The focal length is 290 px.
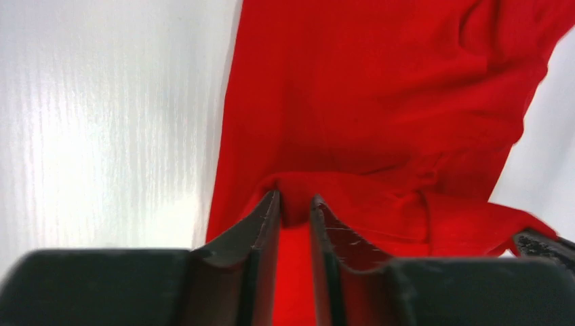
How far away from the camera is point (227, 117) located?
0.187 metres

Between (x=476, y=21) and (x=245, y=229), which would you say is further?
(x=476, y=21)

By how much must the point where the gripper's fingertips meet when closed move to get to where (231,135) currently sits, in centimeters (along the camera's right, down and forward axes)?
(-3.9, -3.7, 4.1)

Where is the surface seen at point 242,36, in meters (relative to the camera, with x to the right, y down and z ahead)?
(-0.030, -0.076, 0.176)

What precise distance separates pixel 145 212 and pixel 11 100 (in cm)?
9.4

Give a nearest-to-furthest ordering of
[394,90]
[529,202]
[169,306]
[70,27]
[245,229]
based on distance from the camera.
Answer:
[169,306] < [245,229] < [70,27] < [394,90] < [529,202]

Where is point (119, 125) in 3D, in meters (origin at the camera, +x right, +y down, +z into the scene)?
(-0.105, -0.022, 0.176)

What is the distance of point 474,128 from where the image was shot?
0.754 ft

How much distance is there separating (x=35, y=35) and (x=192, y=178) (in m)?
0.113

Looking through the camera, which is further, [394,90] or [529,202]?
[529,202]

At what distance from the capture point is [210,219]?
0.665 feet

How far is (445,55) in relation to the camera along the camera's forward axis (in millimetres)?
205

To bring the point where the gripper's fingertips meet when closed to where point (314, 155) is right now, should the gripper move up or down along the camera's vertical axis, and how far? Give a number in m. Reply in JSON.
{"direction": "up", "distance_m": 0.025}

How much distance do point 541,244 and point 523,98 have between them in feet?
0.371

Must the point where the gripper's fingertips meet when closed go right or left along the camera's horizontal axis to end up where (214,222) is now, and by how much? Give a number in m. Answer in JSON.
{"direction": "left", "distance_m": 0.054}

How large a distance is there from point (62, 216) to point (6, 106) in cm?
7.0

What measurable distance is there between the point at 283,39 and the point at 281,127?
55 millimetres

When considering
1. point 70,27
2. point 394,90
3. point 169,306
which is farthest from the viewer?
point 394,90

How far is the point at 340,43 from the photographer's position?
0.186 meters

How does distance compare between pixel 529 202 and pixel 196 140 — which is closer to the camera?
pixel 196 140

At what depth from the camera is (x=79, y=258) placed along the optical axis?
34 mm

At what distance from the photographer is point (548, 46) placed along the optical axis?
23.4 cm

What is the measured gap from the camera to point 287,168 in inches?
8.12

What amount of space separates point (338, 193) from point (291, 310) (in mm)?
103

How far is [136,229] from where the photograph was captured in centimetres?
19.8

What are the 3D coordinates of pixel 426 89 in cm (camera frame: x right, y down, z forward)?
(9.7, -5.3, 21.1)

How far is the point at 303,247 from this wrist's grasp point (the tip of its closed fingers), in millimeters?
77
